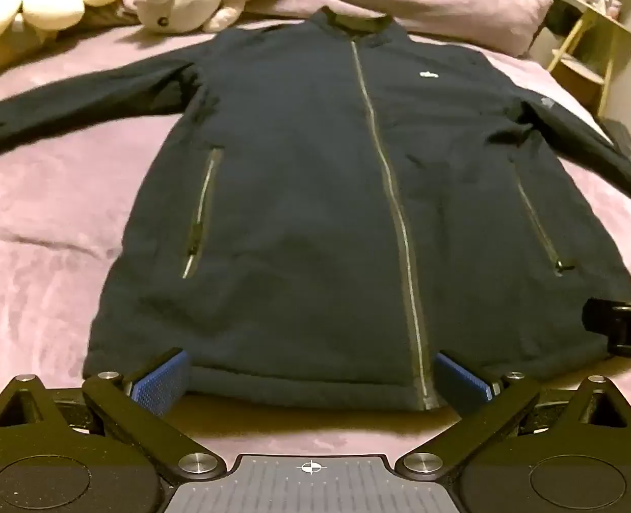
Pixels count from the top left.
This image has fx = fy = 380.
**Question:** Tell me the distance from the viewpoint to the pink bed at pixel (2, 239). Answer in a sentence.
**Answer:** In this image, the depth of the pink bed at pixel (2, 239) is roughly 300 mm.

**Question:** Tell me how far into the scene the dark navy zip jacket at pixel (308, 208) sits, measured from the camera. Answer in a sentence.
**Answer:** The picture puts the dark navy zip jacket at pixel (308, 208) at a depth of 335 mm.

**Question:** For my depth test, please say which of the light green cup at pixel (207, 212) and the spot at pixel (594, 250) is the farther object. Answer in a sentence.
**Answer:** There isn't a light green cup in this view.

